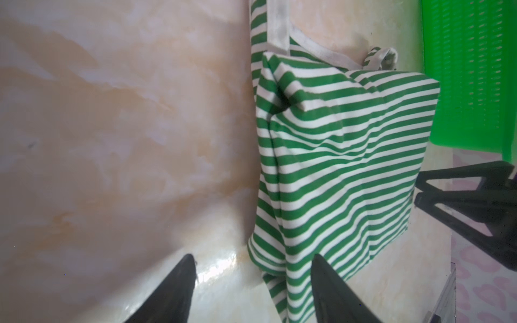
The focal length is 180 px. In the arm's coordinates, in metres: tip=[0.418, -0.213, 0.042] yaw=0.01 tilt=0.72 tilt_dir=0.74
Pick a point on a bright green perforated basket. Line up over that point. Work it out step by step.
Bright green perforated basket: pixel (465, 61)
Spot straight below the gripper: (224, 242)
Error right in the picture ≈ 0.366 m
Error up in the picture ≈ 0.188 m
Picture right, in the arm's axes = (cos(yaw), sin(yaw)) = (cos(0.01), sin(0.01)) = (1.000, 0.010)
Picture up, in the arm's axes = (-sin(yaw), cos(yaw)) = (-0.010, 1.000)
Move = error right * picture right + error up * picture up = 0.366 * (1.000, 0.010) + 0.188 * (-0.010, 1.000) = (0.364, 0.192) m
Target = tip + move = (0.418, -0.213) + (0.364, 0.192) = (0.782, -0.021) m
Distance to move = sqrt(0.364^2 + 0.192^2) = 0.412 m
Lined up to begin with (within 0.02 m)? 0.412 >= 0.02, so no
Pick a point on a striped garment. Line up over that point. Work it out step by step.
Striped garment: pixel (343, 123)
Spot straight below the gripper: (224, 242)
Error right in the picture ≈ 0.070 m
Error up in the picture ≈ 0.074 m
Picture right, in the arm's axes = (cos(yaw), sin(yaw)) = (cos(0.01), sin(0.01)) = (1.000, 0.010)
Picture up, in the arm's axes = (-sin(yaw), cos(yaw)) = (-0.010, 1.000)
Move = error right * picture right + error up * picture up = 0.070 * (1.000, 0.010) + 0.074 * (-0.010, 1.000) = (0.069, 0.075) m
Target = tip + move = (0.418, -0.213) + (0.069, 0.075) = (0.487, -0.138) m
Distance to move = sqrt(0.069^2 + 0.075^2) = 0.102 m
Lined up to begin with (within 0.02 m)? 0.102 >= 0.02, so no
